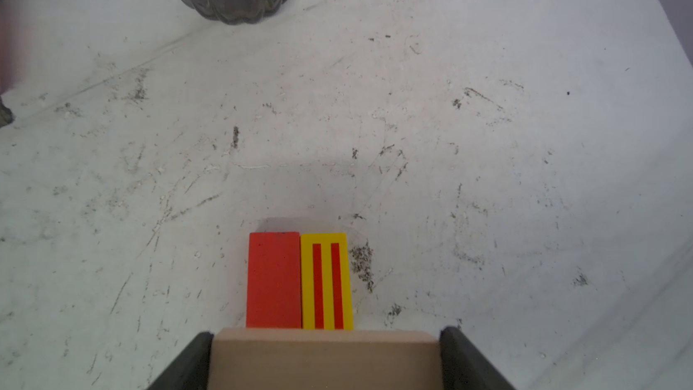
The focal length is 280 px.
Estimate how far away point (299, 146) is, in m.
0.198
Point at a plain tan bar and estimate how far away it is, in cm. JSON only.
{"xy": [291, 379], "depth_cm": 8.7}
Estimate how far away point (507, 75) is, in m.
0.239
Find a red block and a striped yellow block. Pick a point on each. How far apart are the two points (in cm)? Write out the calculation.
Red block: at (275, 248), depth ≈ 16.3 cm
Striped yellow block: at (327, 308), depth ≈ 15.7 cm
Gap across the image ≈ 4.3 cm
Depth gap = 16.3 - 15.7 = 0.6 cm
Total distance = √(gap across the image² + depth gap²) = √(4.3² + 0.6²) = 4.3 cm
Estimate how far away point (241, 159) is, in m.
0.190
